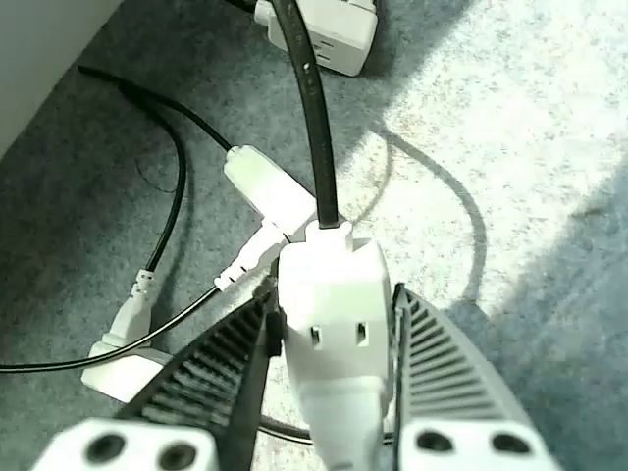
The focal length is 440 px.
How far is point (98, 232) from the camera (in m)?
0.26
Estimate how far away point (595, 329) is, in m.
0.19
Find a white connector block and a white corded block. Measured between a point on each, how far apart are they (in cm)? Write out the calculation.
White connector block: pixel (332, 284), depth: about 11.7 cm
White corded block: pixel (340, 26), depth: about 20.5 cm
Gap across the image: about 10.9 cm
Depth gap = 20.5 - 11.7 = 8.8 cm
Distance = sqrt(gap across the image^2 + depth gap^2) = sqrt(10.9^2 + 8.8^2) = 14.0 cm
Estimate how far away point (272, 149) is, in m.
0.24
